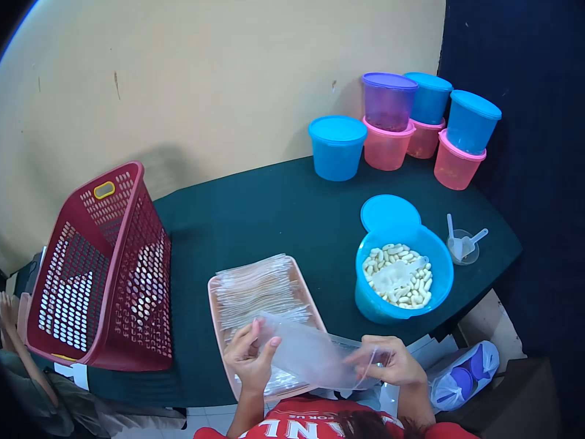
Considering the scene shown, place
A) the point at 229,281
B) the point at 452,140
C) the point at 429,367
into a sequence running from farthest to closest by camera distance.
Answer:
the point at 429,367 → the point at 452,140 → the point at 229,281

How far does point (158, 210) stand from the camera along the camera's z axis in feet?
2.540

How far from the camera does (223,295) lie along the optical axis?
18.27 inches

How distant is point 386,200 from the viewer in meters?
0.706

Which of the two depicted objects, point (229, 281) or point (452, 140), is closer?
point (229, 281)

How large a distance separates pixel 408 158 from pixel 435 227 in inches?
14.89

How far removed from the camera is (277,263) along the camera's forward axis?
0.513 m

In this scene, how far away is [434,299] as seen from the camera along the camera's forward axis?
1.263 ft

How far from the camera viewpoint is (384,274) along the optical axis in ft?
1.526

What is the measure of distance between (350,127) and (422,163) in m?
0.402

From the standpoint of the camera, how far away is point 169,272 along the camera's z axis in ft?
1.982

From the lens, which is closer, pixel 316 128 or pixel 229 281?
pixel 229 281

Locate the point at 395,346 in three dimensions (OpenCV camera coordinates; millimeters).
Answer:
(125, 161, 226)

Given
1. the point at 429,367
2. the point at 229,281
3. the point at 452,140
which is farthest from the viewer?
the point at 429,367

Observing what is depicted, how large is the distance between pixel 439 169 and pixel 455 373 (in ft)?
2.924

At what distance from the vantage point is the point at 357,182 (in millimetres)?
815

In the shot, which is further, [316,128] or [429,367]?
[429,367]

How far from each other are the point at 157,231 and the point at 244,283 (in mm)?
324

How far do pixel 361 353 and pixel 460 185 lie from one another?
0.820 metres

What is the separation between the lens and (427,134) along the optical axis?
950 millimetres

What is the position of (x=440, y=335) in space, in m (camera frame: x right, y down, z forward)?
(0.885, 0.725, 1.014)

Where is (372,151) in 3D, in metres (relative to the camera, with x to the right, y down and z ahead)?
(0.318, -0.276, 0.836)

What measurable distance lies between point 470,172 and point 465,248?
0.377 meters
